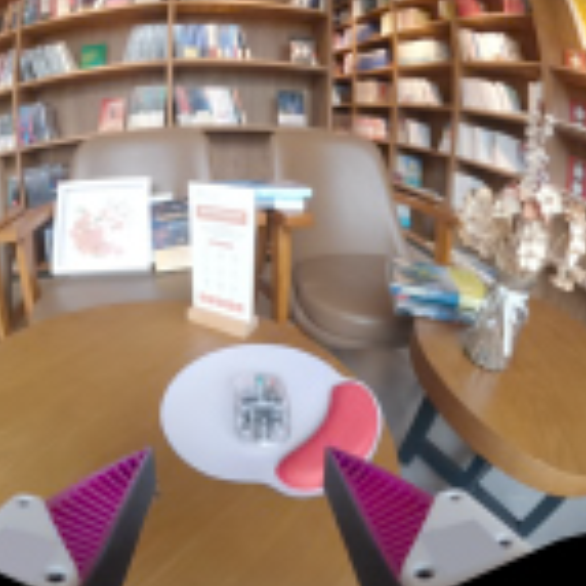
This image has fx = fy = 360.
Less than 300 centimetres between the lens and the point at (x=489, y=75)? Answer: yes
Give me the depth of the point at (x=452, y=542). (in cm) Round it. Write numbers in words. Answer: seven centimetres
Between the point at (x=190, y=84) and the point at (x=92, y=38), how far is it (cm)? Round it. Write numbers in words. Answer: seventy-two centimetres
